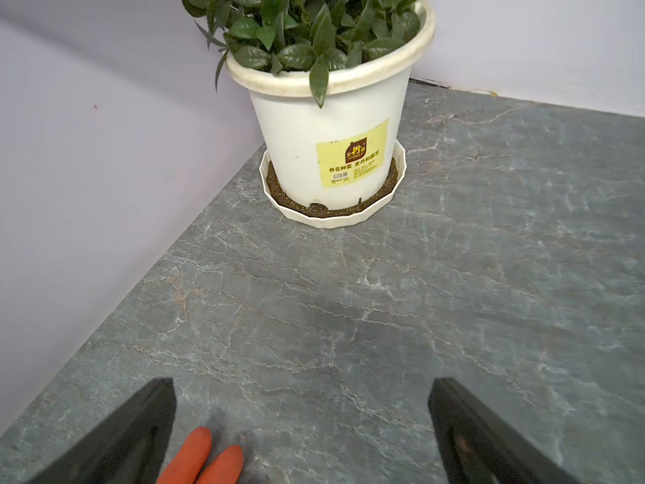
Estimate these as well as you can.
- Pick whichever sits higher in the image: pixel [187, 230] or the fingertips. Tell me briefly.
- Pixel [187, 230] is higher in the image.
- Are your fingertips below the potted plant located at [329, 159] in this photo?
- Yes.
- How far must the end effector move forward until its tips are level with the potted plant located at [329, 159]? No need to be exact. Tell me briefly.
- Close to 17 centimetres.
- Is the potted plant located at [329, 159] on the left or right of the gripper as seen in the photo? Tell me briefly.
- Right.
